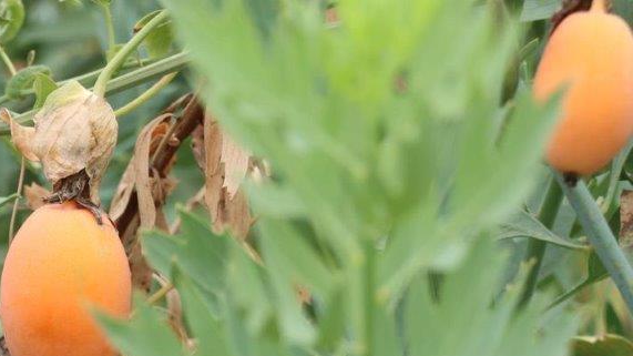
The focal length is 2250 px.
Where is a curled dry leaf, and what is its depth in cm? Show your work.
Pixel: (143, 194)
Endpoints: (133, 285), (154, 119)
Size in the image = √((154 − 133)² + (285 − 119)²) = 167 px
Actual size ≈ 5.0 cm
Depth = focal length × actual size / size in the image = 2250 × 5.0 / 167 = 67.4 cm
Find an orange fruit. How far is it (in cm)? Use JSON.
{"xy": [63, 299], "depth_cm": 57.0}
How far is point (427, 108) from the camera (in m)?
0.46
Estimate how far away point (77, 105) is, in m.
0.61
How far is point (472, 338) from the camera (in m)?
0.47
